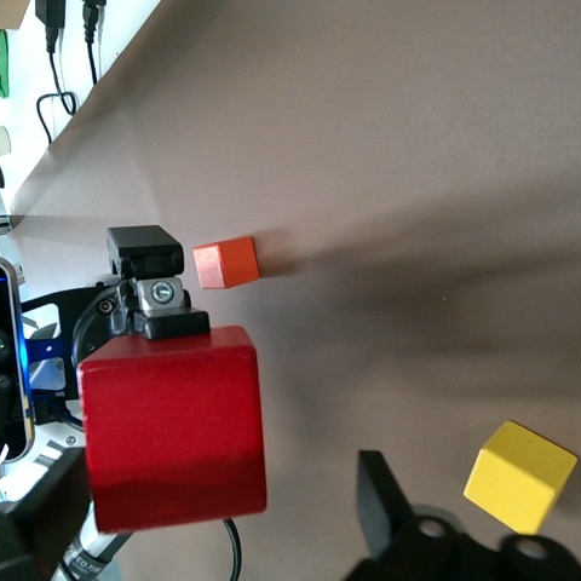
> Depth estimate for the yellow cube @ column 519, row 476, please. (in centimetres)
30.8
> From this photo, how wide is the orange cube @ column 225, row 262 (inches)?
2.7
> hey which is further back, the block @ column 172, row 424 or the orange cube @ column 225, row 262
orange cube
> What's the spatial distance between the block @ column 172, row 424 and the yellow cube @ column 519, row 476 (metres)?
0.271
